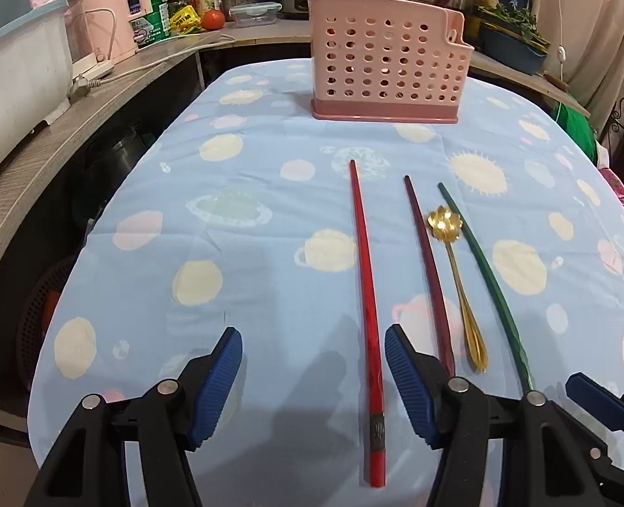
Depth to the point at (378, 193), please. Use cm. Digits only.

21.7

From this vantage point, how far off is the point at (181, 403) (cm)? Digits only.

6.9

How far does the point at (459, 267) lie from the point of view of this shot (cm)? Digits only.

17.5

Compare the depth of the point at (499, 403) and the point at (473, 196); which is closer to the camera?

point at (499, 403)

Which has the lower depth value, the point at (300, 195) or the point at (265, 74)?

point at (300, 195)

